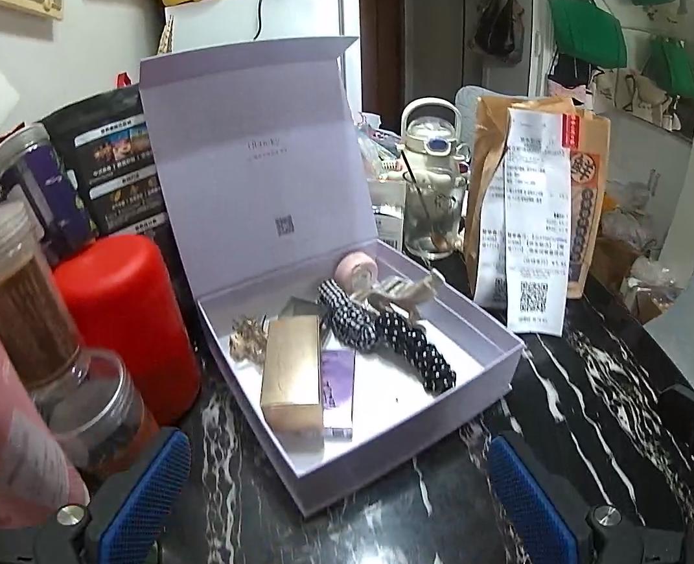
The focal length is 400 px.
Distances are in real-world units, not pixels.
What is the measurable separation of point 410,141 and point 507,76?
193.8cm

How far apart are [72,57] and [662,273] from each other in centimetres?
205.1

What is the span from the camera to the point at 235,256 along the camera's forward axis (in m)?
0.391

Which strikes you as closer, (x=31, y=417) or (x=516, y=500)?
(x=516, y=500)

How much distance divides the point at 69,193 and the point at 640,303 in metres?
1.853

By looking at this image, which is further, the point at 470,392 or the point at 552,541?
the point at 470,392

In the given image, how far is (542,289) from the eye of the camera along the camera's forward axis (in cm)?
40.6

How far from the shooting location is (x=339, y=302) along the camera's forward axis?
0.409 metres

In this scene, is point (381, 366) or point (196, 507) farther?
point (381, 366)

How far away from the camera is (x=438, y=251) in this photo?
54.3cm

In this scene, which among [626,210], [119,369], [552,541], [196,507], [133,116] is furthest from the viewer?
[626,210]

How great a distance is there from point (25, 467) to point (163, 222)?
0.281 meters

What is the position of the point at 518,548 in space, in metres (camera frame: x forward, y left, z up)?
(0.221, -0.127, -0.188)

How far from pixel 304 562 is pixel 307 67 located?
46.8 cm

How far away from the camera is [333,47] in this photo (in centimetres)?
38.0

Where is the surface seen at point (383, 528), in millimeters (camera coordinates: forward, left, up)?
(244, -28, -174)

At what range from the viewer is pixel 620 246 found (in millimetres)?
1615

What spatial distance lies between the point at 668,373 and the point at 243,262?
1.667ft

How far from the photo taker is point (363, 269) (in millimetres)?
448

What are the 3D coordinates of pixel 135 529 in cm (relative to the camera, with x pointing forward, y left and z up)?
(6.8, 4.8, -5.5)

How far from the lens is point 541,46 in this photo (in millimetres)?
1574

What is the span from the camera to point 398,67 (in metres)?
3.582

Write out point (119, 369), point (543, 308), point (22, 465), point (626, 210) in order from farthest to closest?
1. point (626, 210)
2. point (543, 308)
3. point (119, 369)
4. point (22, 465)
